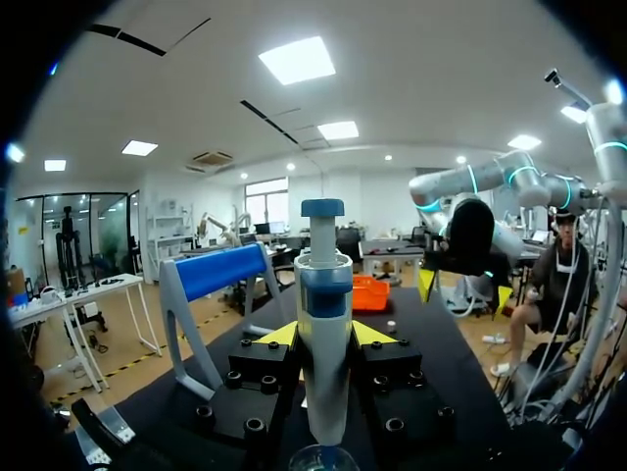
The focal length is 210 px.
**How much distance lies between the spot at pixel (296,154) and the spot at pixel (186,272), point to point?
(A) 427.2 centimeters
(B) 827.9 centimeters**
(A)

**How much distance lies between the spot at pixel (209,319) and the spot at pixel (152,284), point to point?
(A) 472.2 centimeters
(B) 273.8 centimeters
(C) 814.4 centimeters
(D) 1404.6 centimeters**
(B)

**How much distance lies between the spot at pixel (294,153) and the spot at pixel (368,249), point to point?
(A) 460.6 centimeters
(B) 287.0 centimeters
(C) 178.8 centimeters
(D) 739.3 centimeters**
(B)

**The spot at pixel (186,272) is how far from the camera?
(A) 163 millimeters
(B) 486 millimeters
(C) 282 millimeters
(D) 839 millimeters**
(C)

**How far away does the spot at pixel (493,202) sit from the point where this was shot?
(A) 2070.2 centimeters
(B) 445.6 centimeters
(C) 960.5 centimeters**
(B)

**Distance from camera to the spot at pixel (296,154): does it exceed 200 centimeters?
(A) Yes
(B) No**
(A)

